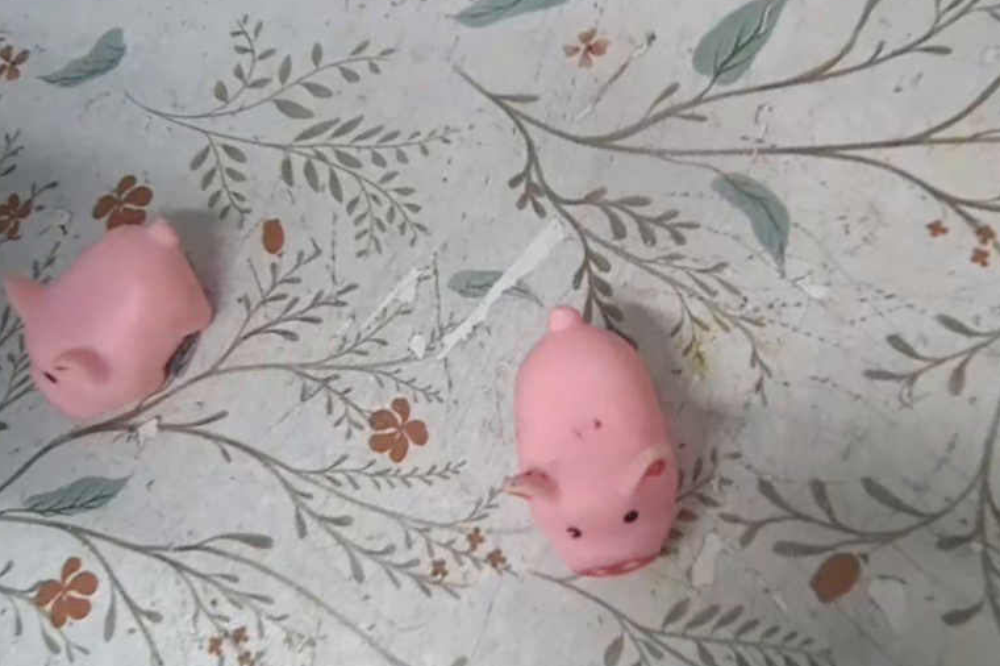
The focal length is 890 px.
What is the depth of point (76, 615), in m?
0.211
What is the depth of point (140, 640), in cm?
20.6
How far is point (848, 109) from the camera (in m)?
0.208
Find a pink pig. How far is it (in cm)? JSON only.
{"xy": [591, 421], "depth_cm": 17.3}
